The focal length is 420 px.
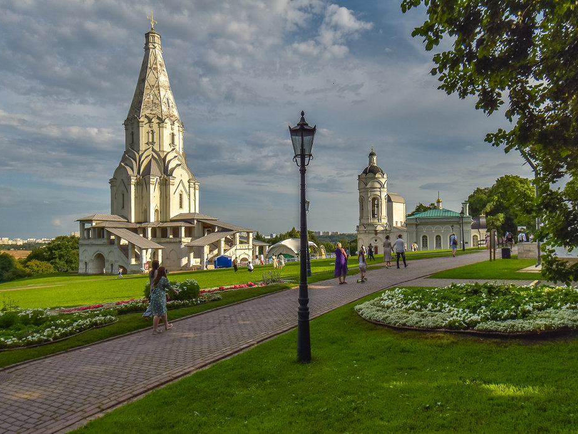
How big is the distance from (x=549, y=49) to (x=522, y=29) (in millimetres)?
547

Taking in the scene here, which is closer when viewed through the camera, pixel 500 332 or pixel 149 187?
pixel 500 332

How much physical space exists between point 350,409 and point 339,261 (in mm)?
12799

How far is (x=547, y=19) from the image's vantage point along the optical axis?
5.61m

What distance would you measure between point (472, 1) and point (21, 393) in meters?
9.05

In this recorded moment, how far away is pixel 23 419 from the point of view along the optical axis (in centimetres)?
588

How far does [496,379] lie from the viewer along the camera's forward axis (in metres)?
6.09

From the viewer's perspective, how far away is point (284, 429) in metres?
5.12

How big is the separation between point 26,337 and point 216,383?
6330mm

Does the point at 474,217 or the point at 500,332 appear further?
the point at 474,217

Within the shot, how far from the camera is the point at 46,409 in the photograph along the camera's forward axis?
619 cm

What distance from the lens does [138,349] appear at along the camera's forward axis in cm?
960

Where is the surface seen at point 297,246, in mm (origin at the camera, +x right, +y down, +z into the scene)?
(1293, 4508, 63154)

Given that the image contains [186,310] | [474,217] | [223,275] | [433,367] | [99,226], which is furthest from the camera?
[474,217]

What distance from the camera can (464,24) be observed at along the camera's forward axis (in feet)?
18.6

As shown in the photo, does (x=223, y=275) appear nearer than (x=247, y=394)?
No

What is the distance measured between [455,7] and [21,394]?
883 centimetres

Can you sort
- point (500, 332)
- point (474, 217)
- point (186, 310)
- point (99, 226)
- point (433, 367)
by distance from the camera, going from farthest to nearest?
point (474, 217) > point (99, 226) > point (186, 310) > point (500, 332) > point (433, 367)

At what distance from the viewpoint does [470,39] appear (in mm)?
5756

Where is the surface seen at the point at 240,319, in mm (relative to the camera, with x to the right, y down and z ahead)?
(-1471, 3072, 12485)

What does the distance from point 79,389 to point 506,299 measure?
30.0ft

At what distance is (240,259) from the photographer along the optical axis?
54745 mm

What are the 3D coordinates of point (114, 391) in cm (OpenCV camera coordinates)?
(-289, 288, 687)
